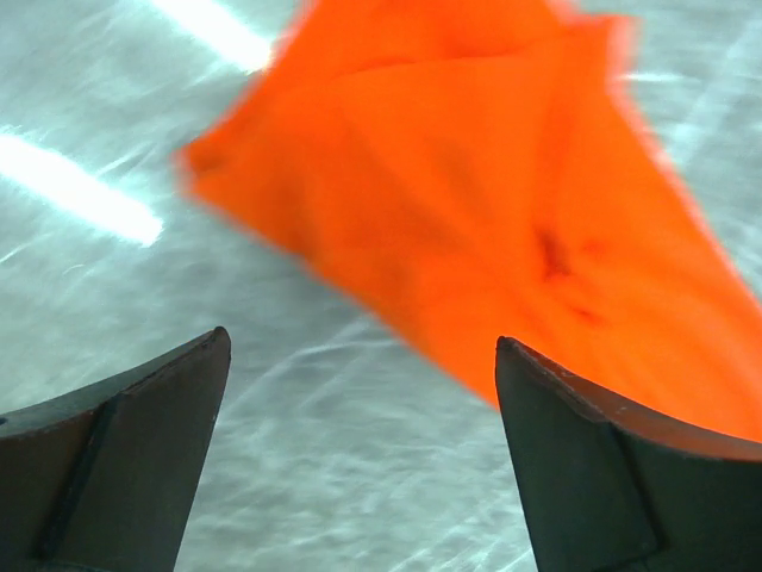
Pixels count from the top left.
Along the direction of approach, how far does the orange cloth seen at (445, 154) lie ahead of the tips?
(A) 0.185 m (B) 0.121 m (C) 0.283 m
(B)
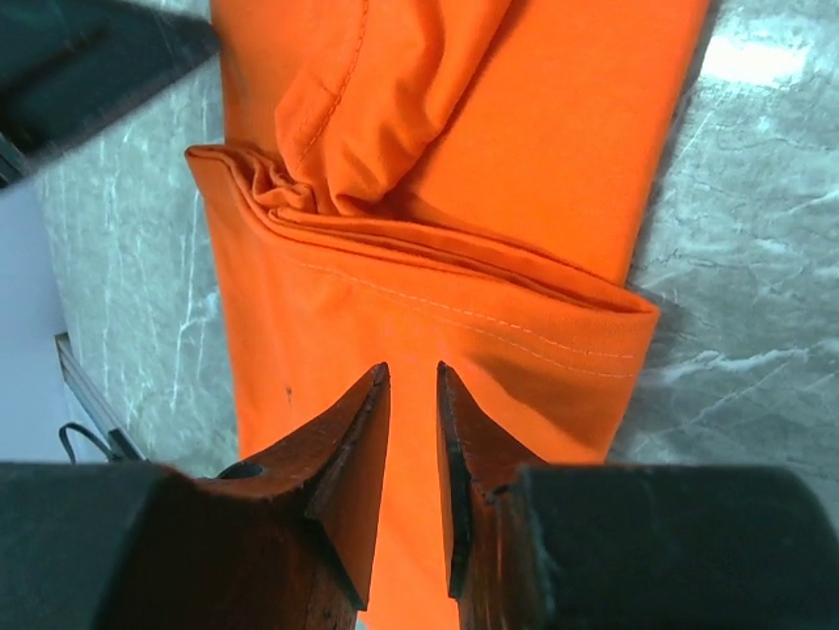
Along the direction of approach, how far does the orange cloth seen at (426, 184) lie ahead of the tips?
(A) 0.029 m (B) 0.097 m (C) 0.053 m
(C)
